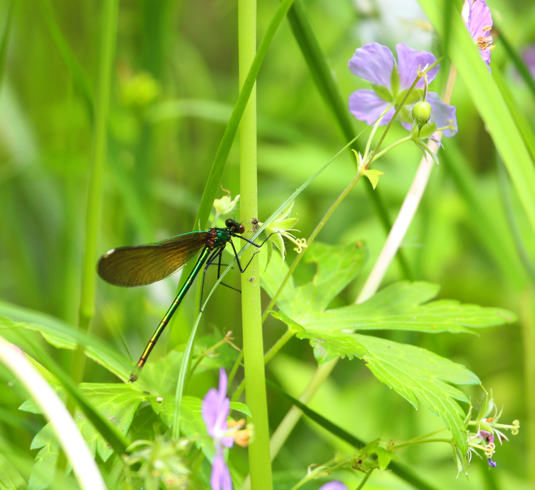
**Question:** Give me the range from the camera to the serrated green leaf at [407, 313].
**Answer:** Estimated at 17 centimetres.

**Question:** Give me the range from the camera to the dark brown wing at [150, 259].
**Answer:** Estimated at 19 centimetres.

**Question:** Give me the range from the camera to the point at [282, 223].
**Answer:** Estimated at 15 centimetres.

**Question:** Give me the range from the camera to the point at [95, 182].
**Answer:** Estimated at 15 centimetres.

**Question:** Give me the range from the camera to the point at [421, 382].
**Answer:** Estimated at 15 centimetres.

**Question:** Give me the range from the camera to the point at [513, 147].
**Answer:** Estimated at 15 centimetres.

